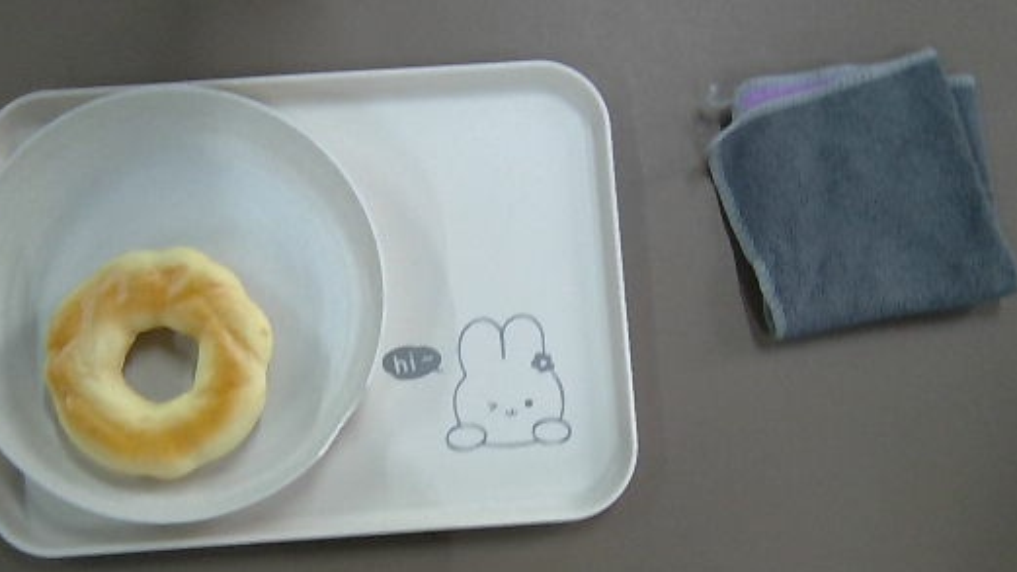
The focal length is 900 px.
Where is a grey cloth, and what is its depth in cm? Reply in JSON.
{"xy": [848, 166], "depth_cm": 44.4}
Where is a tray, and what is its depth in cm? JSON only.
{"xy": [496, 418], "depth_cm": 43.7}
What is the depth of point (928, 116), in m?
0.445
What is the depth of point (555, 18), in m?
0.458
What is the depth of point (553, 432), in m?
0.437
